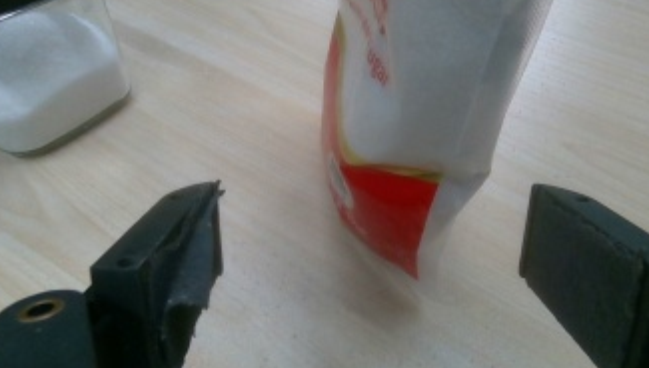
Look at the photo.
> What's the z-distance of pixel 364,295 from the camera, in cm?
Approximately 16.8 centimeters.
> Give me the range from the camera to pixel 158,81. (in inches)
Approximately 9.9 inches.
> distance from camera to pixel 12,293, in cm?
Pixel 12,293 sits about 16.2 centimeters away.
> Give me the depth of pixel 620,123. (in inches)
Estimated at 9.7 inches.
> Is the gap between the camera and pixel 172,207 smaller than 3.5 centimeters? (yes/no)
no
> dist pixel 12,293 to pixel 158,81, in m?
About 0.136 meters, straight-line.
